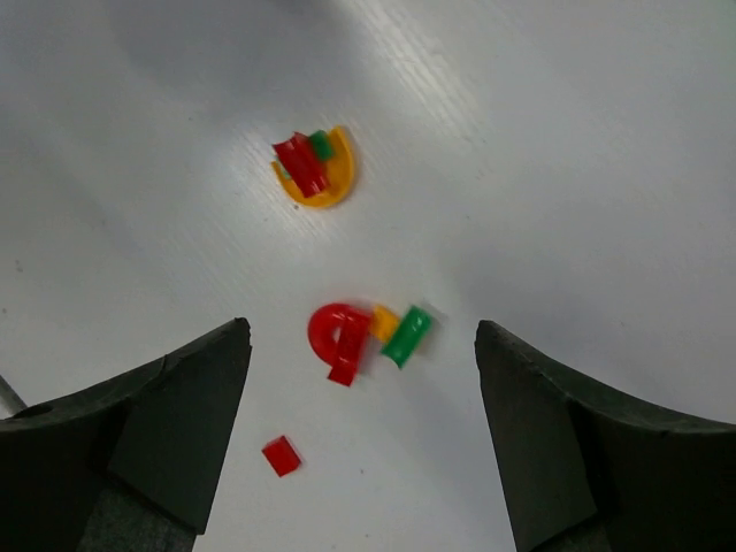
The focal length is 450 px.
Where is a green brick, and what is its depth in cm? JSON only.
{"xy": [405, 334], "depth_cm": 26.4}
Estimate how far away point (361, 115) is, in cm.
26.5
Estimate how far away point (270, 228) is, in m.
0.289
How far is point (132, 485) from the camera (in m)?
0.080
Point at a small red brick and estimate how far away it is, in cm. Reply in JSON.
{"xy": [278, 457], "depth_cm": 31.3}
